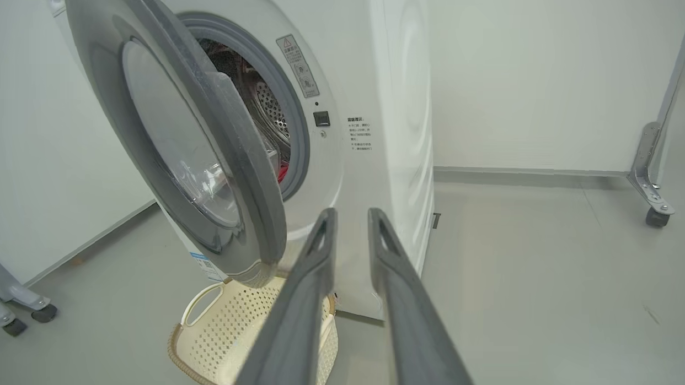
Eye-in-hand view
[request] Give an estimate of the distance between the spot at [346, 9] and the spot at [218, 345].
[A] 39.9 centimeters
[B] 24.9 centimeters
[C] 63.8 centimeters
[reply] C
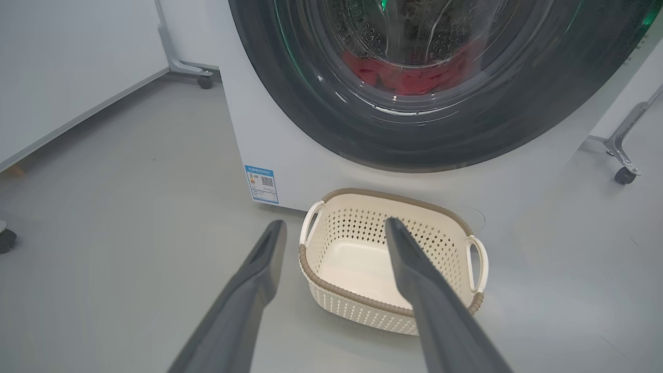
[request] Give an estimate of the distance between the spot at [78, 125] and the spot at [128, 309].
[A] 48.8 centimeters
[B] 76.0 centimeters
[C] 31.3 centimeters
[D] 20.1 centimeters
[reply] B
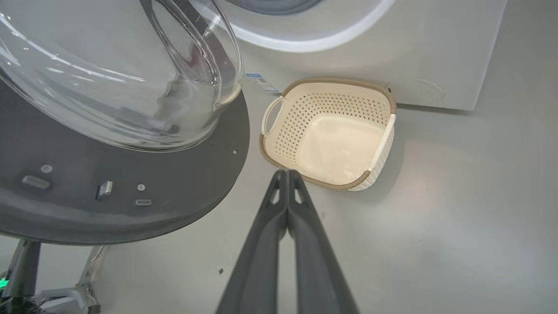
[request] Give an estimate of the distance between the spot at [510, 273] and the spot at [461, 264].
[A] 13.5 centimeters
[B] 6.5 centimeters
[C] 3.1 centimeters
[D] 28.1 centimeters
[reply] B
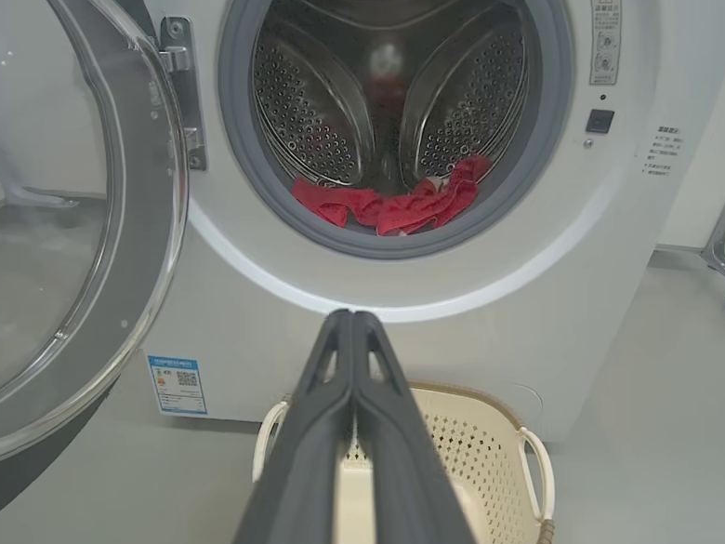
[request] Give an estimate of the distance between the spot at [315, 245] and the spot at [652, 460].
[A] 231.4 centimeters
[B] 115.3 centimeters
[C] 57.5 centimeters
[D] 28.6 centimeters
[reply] C
